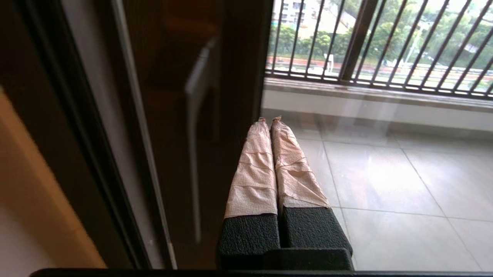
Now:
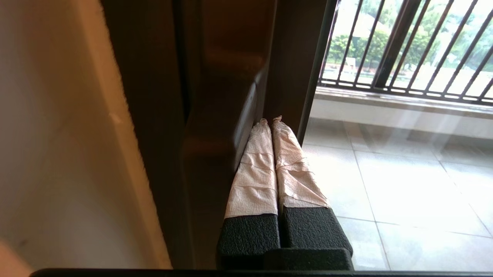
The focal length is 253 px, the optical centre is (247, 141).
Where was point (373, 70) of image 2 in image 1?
[339, 63]
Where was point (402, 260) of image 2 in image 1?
[364, 242]
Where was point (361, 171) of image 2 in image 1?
[329, 161]
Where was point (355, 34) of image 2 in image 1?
[319, 29]
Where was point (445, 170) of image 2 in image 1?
[407, 157]
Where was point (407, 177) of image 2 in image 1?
[371, 165]
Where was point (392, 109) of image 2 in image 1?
[357, 100]
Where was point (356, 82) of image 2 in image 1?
[324, 75]
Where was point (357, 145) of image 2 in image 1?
[326, 136]
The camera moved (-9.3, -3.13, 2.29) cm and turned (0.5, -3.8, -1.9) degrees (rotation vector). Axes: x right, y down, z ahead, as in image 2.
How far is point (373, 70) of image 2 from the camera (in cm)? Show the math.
In image 1: (339, 63)
Lens distortion: small
With the camera's turn undone = (339, 63) rotated by (-0.5, 3.8, 1.9) degrees = (361, 67)
Parallax in x = 361 - 373 = -12 px
Pixels from centre = 361 - 247 = 114 px
Depth = (focal length * move right - pixels from centre * move ahead) / parallax = (253 * (-9.3) - 114 * 2.29) / (-12) = (-2352.9 - 261.06) / (-12) = -2613.96 / (-12) = 217.8 cm
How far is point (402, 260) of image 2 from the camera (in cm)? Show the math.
In image 1: (364, 242)
Lens distortion: small
With the camera's turn undone = (364, 242) rotated by (-0.5, 3.8, 1.9) degrees = (382, 252)
Parallax in x = 382 - 402 = -20 px
Pixels from centre = 382 - 247 = 135 px
Depth = (focal length * move right - pixels from centre * move ahead) / parallax = (253 * (-9.3) - 135 * 2.29) / (-20) = (-2352.9 - 309.15) / (-20) = -2662.05 / (-20) = 133.1 cm
